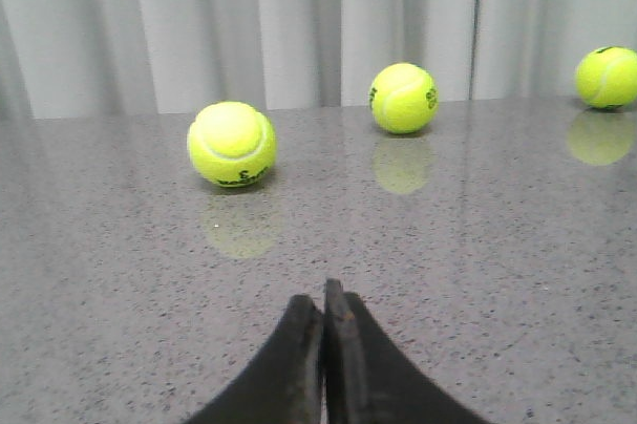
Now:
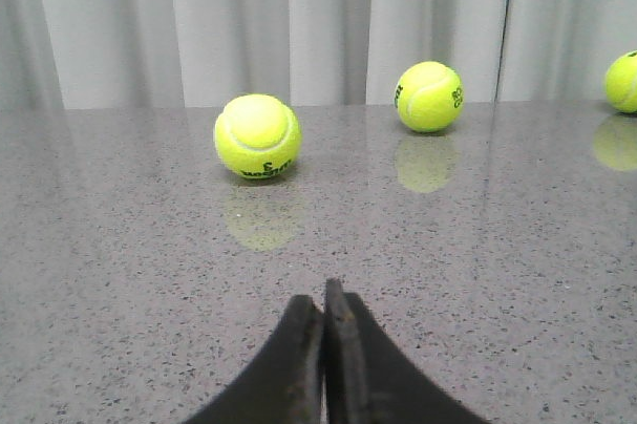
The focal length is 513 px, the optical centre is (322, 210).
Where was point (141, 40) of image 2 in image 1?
[110, 47]
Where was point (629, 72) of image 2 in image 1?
[598, 68]
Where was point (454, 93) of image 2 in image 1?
[428, 95]
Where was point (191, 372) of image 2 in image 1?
[172, 391]
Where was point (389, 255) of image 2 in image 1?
[369, 262]
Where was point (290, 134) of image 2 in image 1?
[265, 142]
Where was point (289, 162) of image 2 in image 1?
[265, 169]
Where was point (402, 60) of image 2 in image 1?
[375, 61]
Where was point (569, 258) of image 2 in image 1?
[546, 258]
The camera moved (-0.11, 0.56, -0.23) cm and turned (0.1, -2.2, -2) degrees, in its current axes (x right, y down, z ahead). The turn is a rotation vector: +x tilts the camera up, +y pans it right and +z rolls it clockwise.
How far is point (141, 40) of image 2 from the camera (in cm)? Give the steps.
Same point in image 1: (110, 47)
Lens distortion: small
Corrected for the turn = (110, 47) rotated by (-0.1, 2.2, 2) degrees = (138, 44)
Disparity in y = 44 - 40 = 4 px, too small to triangulate
Estimated depth ~ 66.1 cm
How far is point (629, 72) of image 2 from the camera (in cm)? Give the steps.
Same point in image 1: (598, 68)
Lens distortion: small
Corrected for the turn = (598, 68) rotated by (-0.1, 2.2, 2) degrees = (629, 76)
Disparity in y = 76 - 72 = 4 px, too small to triangulate
Estimated depth ~ 53.6 cm
